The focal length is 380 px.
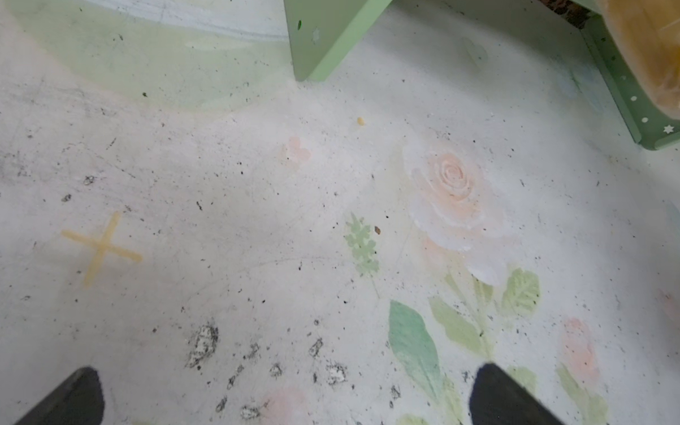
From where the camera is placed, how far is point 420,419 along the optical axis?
0.729 ft

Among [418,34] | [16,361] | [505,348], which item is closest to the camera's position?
[16,361]

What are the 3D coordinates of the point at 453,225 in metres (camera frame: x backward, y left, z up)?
(-0.287, -0.078, -0.007)

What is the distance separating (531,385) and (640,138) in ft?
1.347

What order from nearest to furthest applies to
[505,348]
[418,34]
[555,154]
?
[505,348] < [418,34] < [555,154]

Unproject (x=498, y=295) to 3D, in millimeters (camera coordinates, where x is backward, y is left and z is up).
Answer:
(-289, -107, -52)

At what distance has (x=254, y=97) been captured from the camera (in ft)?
0.731

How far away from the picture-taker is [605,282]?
1.235 ft

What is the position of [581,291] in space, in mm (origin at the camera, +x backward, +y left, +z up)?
(-349, -194, -58)

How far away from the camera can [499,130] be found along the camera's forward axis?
1.199 feet

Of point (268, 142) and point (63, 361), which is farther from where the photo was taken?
point (268, 142)

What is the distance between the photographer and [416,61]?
0.328 m

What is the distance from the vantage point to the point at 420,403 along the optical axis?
22.5cm

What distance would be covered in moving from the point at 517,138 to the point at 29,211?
1.247 ft

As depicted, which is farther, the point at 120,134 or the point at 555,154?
the point at 555,154

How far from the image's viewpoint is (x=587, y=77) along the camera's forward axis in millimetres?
525

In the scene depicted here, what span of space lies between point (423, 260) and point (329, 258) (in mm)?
71

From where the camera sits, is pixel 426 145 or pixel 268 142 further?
pixel 426 145

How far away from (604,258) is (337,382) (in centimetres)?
30.9

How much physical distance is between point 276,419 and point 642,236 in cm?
44.2

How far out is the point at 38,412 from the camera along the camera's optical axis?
7.2 cm

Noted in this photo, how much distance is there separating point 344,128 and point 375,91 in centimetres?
4.9

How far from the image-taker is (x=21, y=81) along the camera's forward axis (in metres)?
0.152
